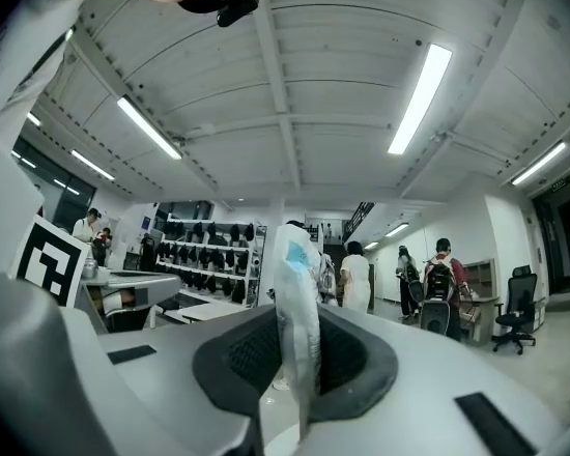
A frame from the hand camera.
Tell me the distance from the camera to the point at x=206, y=172. Report lengths in meters.

2.93 meters.

Length of the straight line joining the point at x=206, y=172 and the point at x=166, y=267? Report lengths in meters.

1.99 meters.

Give the depth of the point at x=248, y=100 relative to the camera. Report lengths in meters.

1.50 meters.

